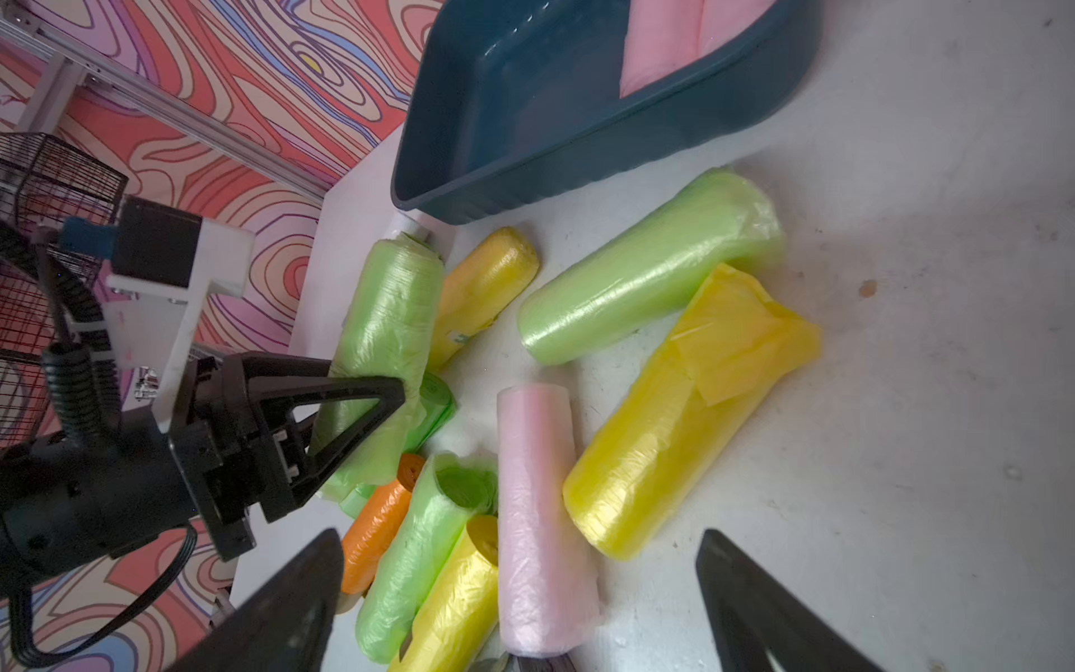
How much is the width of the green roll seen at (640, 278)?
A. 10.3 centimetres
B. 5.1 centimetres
B.

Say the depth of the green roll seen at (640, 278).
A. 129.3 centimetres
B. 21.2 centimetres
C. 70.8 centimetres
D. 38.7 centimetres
B.

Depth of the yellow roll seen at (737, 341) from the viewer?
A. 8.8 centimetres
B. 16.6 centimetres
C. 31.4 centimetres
B.

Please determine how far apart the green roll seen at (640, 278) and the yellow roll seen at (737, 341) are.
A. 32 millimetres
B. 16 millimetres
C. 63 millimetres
C.

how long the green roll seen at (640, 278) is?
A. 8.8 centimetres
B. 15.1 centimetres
B.

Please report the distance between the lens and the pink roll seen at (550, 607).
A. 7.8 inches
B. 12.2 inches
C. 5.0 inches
A.

